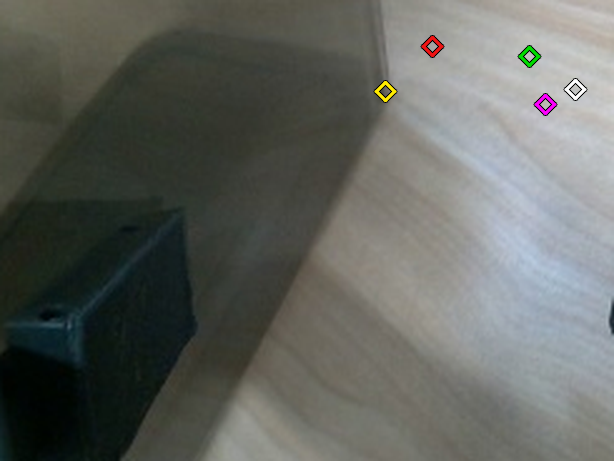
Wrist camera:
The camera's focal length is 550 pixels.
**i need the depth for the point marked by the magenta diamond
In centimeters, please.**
16.7

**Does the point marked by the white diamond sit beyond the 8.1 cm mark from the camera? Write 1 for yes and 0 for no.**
1

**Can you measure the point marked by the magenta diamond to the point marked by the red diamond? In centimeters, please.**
4.8

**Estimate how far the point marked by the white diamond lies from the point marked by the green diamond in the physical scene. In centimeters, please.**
2.1

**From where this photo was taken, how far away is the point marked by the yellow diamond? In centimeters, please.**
18.7

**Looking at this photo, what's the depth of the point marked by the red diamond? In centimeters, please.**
19.3

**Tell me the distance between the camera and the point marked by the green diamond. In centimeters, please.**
17.8

